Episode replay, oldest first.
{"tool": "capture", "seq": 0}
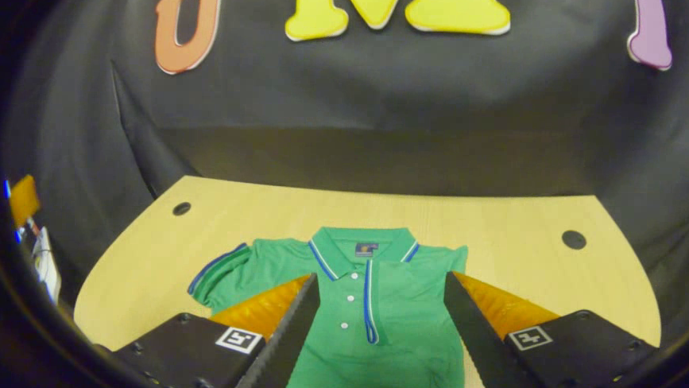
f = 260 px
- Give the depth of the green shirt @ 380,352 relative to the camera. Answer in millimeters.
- 250 millimetres
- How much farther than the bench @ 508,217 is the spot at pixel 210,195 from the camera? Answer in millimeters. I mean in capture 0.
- 191 millimetres
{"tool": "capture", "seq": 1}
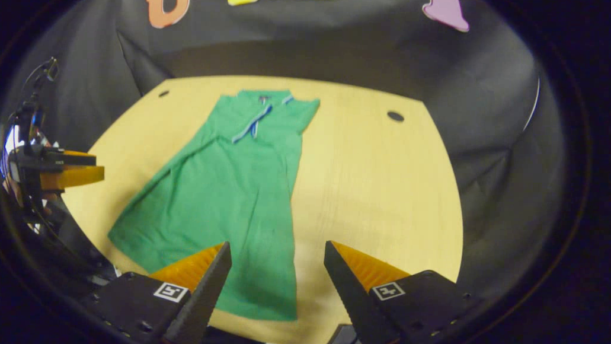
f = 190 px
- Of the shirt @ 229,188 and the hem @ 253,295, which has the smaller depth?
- The hem
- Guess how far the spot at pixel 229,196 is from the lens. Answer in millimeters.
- 302 millimetres
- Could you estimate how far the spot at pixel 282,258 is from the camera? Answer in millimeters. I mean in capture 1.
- 247 millimetres
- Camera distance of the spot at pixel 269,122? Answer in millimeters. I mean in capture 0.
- 459 millimetres
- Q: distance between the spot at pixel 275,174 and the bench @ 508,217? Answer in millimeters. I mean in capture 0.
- 509 millimetres
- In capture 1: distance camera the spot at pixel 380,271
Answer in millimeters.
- 97 millimetres
